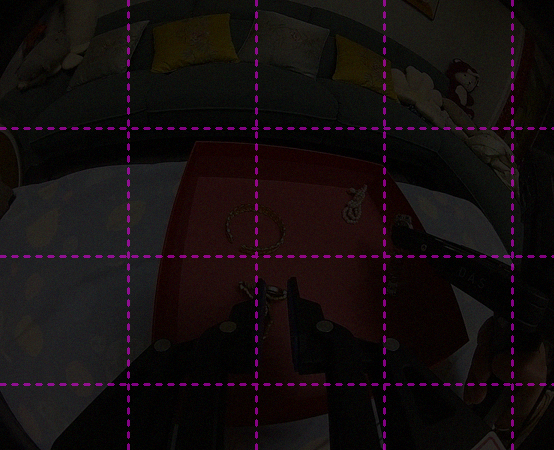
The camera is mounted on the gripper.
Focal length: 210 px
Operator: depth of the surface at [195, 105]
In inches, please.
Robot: I'd estimate 22.8 inches.
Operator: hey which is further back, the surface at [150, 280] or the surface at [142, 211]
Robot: Probably the surface at [142, 211].
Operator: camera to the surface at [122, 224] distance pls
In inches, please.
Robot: Depth: 6.9 inches.
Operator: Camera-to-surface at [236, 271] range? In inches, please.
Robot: About 6.9 inches from the camera.
